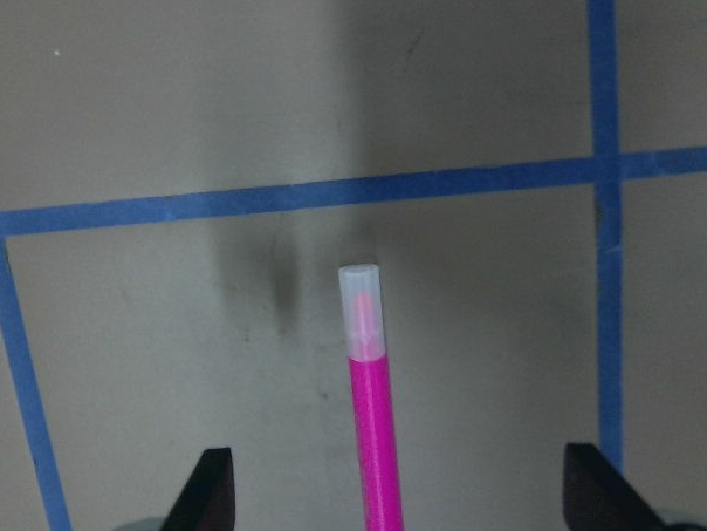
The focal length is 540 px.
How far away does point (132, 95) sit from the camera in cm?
20.3

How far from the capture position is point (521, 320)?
219 millimetres

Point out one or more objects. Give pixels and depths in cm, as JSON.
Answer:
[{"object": "pen", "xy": [372, 449], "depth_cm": 22.1}]

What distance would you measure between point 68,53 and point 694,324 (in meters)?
0.265

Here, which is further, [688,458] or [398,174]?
[688,458]

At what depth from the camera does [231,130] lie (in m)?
0.206

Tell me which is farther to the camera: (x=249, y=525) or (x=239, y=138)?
(x=249, y=525)

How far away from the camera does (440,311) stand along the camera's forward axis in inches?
8.63

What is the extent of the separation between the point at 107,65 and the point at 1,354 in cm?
12.7

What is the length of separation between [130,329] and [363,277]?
9.9 centimetres

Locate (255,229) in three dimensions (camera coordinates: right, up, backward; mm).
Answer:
(-38, 14, -213)

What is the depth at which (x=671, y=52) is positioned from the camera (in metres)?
0.199

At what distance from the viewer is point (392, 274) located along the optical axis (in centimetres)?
21.6

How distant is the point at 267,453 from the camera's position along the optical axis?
0.233 metres

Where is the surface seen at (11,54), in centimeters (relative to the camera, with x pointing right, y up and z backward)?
(-12.7, 7.8, -20.0)

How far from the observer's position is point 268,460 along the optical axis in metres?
0.234

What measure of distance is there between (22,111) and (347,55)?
4.90 inches
